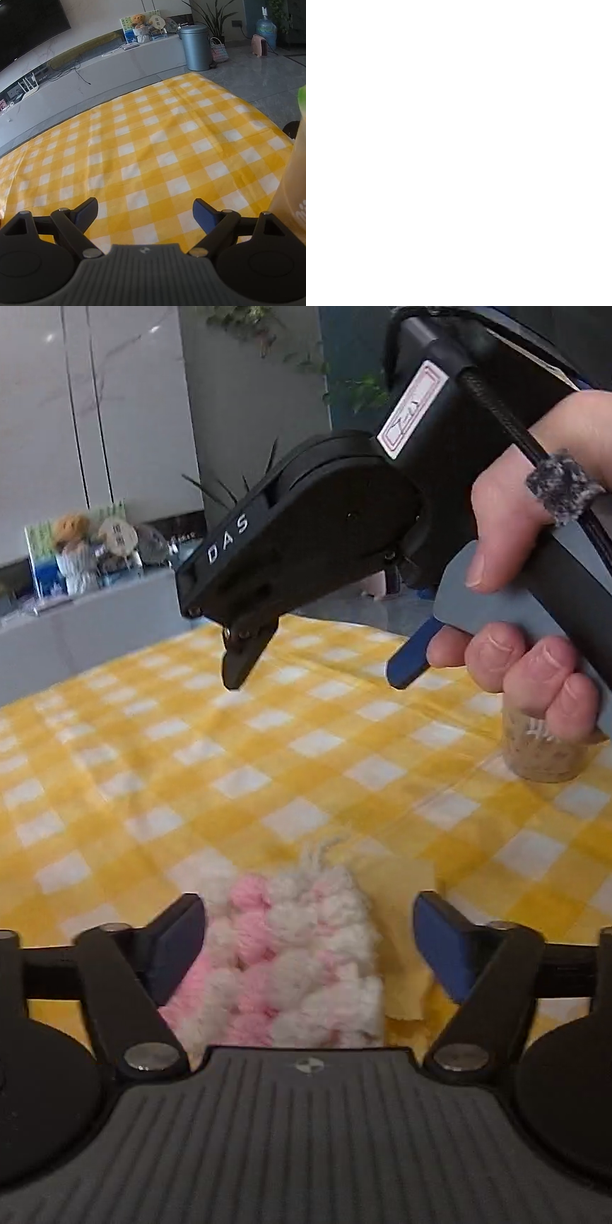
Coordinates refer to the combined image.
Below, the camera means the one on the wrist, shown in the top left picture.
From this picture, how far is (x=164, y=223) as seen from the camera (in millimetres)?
206

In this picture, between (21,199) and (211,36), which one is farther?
(211,36)

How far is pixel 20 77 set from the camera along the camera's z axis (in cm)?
129.0

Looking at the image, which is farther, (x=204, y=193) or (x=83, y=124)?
(x=83, y=124)

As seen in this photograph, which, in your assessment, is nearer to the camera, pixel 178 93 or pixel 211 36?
pixel 178 93

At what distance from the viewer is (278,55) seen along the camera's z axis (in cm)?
142.5

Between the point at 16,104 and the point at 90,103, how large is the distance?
0.74m

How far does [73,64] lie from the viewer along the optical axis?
1.41m

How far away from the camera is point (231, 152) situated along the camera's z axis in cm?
25.2

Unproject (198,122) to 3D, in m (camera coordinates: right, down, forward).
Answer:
(0.081, -0.055, 0.314)

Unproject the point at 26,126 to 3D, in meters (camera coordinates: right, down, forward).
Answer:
(-1.190, -0.257, 1.403)

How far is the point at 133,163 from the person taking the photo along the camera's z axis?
28.5 centimetres

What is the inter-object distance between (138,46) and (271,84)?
107.8cm

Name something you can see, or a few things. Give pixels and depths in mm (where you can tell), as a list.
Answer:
- blue water bottle [266, 31]
- picture board [128, 34]: 1377 mm
- wide black television [11, 36]
- long pale media console [91, 75]: 1331 mm
- yellow-and-white checked tablecloth [153, 150]: 294 mm
- grey lidded bin [196, 47]: 1223 mm

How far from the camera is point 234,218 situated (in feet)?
0.27

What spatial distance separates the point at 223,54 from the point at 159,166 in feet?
5.11

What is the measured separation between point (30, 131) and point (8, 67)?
71.0 cm

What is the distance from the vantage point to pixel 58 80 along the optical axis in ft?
4.14
